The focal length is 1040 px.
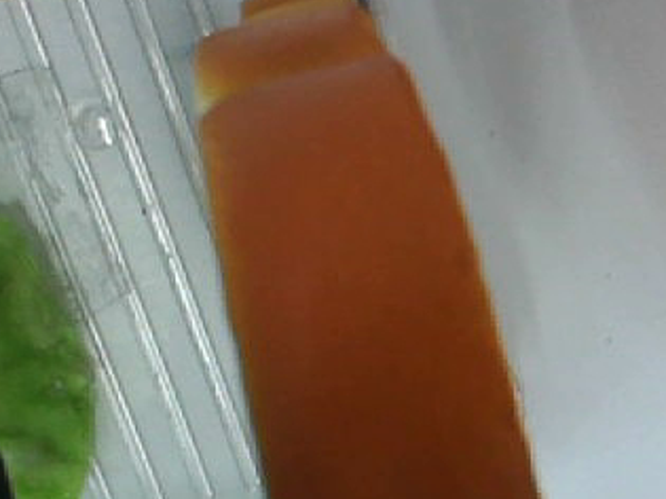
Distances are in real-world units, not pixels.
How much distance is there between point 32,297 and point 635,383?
0.403 feet

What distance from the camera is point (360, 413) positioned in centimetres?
7.6

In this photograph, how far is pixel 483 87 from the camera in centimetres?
19.6

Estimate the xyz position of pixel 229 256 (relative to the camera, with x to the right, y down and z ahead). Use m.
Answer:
(-0.008, 0.001, 0.083)

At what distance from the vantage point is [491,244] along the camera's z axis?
20.6cm

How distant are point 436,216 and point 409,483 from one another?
20 mm

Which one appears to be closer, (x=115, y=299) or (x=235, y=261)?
(x=235, y=261)

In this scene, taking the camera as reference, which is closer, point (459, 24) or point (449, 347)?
point (449, 347)

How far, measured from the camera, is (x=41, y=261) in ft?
0.72

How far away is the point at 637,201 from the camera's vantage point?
0.652ft

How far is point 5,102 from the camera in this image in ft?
0.69

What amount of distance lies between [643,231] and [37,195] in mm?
121

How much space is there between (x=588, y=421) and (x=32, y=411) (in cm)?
11.4

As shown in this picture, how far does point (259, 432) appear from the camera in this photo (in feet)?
0.26

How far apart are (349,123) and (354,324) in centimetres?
1.7

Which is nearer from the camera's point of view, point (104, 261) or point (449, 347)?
point (449, 347)

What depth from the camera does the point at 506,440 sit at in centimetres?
7.5

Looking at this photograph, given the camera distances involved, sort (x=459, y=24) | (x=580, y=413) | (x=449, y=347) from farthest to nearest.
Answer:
(x=580, y=413), (x=459, y=24), (x=449, y=347)

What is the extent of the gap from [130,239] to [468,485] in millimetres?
151

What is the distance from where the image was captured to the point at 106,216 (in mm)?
215

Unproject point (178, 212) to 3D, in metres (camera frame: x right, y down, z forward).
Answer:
(-0.031, -0.007, 0.212)

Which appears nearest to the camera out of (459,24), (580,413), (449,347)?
(449,347)

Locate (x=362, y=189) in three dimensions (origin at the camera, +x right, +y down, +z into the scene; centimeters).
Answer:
(0.2, -0.5, 8.1)
